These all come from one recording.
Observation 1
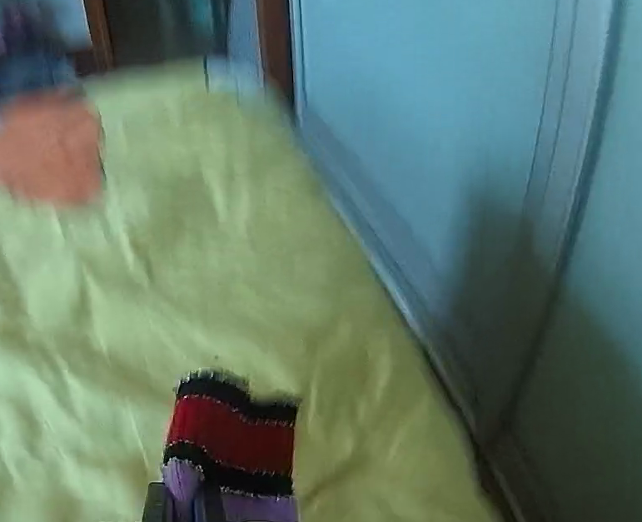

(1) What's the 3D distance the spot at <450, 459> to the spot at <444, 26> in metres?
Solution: 0.547 metres
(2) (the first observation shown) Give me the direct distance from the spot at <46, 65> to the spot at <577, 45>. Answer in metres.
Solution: 1.843 metres
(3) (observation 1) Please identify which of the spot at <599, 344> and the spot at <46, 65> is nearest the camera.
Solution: the spot at <599, 344>
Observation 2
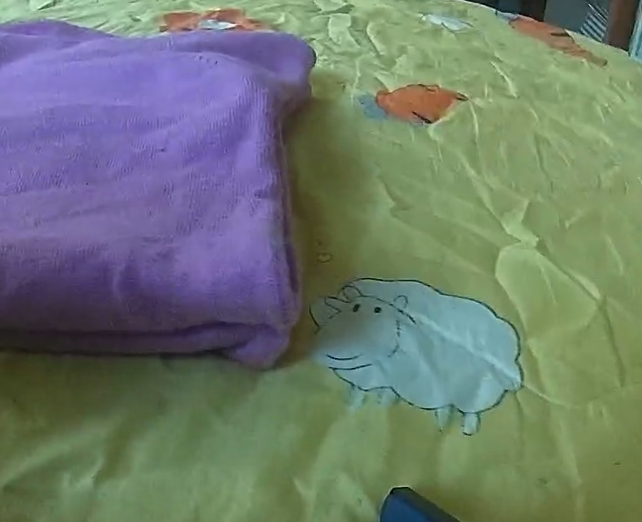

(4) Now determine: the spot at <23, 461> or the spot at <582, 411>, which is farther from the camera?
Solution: the spot at <582, 411>
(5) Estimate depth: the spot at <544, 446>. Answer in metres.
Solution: 0.174 metres
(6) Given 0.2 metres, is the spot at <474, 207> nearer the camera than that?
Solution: no
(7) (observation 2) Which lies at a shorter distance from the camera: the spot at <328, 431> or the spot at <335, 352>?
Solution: the spot at <328, 431>
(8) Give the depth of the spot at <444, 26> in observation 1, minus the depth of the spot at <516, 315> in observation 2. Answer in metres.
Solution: 0.419 metres
